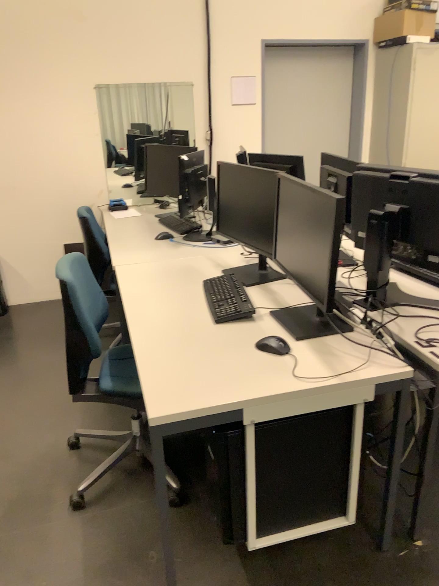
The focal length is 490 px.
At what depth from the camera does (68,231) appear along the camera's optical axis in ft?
13.1

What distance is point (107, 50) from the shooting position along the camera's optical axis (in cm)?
365

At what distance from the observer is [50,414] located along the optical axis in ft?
8.34

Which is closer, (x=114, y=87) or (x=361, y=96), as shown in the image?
(x=114, y=87)

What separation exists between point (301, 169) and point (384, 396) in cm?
152

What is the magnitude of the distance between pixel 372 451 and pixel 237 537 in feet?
1.83

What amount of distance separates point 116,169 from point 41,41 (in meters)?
1.04

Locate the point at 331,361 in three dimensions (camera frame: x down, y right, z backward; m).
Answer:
(0.23, 0.35, -1.52)

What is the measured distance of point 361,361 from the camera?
151 cm

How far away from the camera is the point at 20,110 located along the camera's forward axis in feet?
11.9

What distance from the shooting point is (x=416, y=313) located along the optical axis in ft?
6.03

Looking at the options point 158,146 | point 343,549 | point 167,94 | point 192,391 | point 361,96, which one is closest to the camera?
point 192,391

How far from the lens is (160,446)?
1.35 metres

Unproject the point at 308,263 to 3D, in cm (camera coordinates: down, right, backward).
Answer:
(-8, 31, -166)

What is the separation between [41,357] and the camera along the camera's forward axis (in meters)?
3.17

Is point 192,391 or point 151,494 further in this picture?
point 151,494

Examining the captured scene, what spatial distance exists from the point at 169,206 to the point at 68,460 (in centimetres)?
220

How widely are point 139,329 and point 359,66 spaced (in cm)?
360

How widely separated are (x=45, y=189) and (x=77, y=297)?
215cm

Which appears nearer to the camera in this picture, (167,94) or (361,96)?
(167,94)

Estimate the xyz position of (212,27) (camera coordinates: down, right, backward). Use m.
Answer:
(-2.03, -0.05, -3.81)

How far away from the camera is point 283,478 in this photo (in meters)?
1.54

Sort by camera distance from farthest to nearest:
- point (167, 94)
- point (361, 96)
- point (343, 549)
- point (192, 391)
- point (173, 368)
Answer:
point (361, 96) → point (167, 94) → point (343, 549) → point (173, 368) → point (192, 391)
